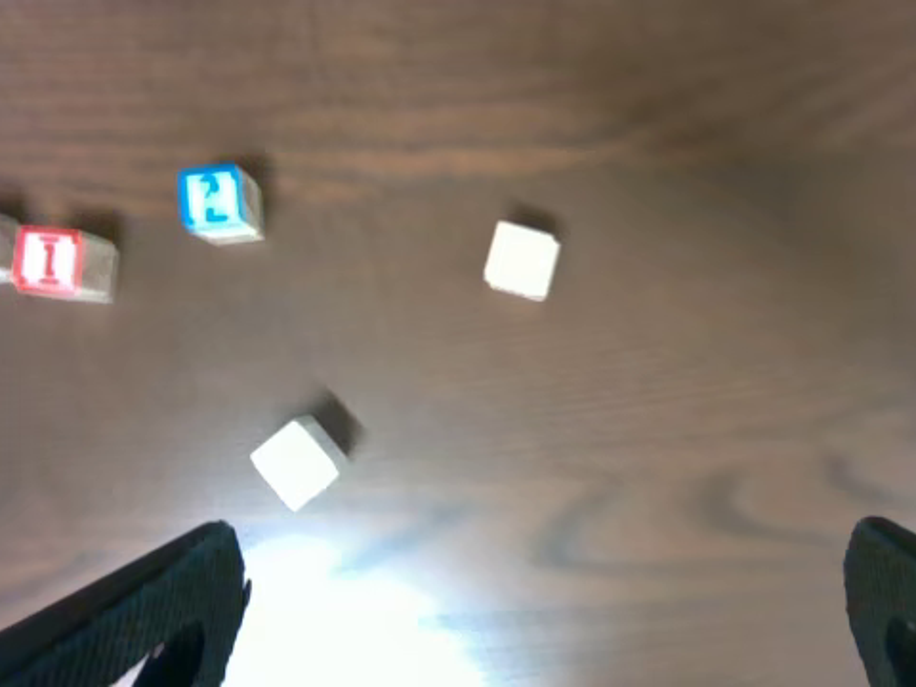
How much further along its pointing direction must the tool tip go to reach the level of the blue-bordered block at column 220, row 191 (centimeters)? 24.0
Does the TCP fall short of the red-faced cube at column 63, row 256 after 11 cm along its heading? Yep.
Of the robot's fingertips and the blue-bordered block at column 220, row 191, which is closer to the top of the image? The blue-bordered block at column 220, row 191.
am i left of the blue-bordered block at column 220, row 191 Nope.
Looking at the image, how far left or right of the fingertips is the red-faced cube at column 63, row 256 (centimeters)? 23.5 left
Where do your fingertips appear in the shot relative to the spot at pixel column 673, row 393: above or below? Below.
